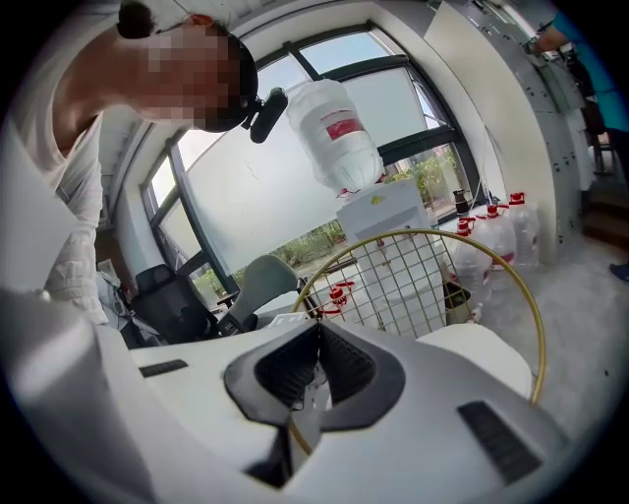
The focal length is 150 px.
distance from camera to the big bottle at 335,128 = 42.1 cm
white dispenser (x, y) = 388,216
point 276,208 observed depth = 120.8 cm
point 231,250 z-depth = 139.4 cm
